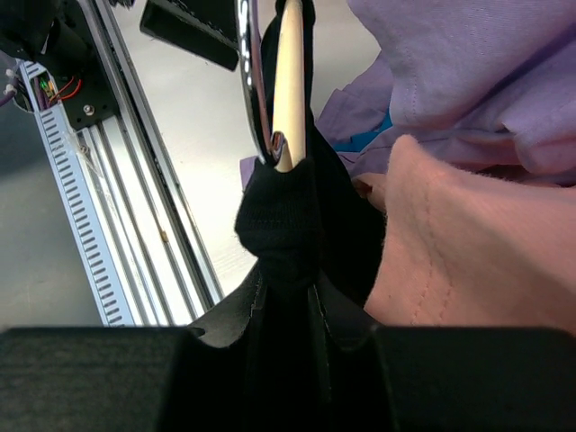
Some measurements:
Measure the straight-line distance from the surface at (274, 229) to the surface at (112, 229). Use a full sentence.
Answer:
Measured in 3D, the distance from the surface at (274, 229) to the surface at (112, 229) is 416 mm.
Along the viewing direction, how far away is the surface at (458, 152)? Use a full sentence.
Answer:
The distance between the lens and the surface at (458, 152) is 229 mm.
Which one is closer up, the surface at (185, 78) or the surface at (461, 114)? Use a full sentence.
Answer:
Checking the surface at (185, 78) against the surface at (461, 114), the one with less depth is the surface at (461, 114).
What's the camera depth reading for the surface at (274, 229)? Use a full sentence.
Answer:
The depth of the surface at (274, 229) is 110 mm.
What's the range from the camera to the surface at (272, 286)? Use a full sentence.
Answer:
The camera's distance to the surface at (272, 286) comes out to 113 mm.
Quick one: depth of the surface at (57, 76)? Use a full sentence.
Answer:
The camera is separated from the surface at (57, 76) by 475 mm.
